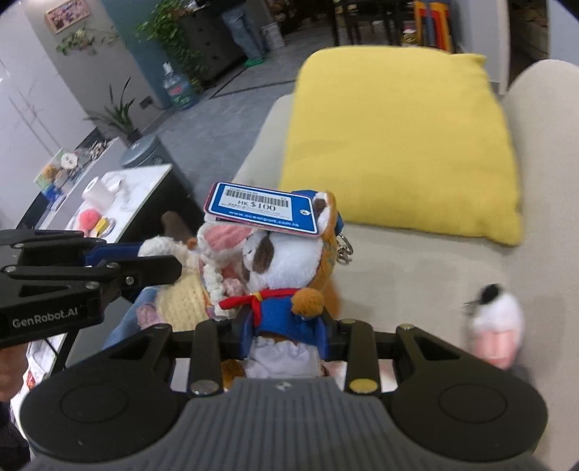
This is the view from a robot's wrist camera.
**Give an estimate of the overall length of the blue price tag. I need it in centimeters. Digits only.**
5.2

**Locate the brown-and-white sailor plush and estimate the distance from the camera (centimeters).**
[286, 261], 12.4 cm

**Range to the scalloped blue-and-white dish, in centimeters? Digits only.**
Not found.

**Locate a beige sofa with one point.**
[416, 268]

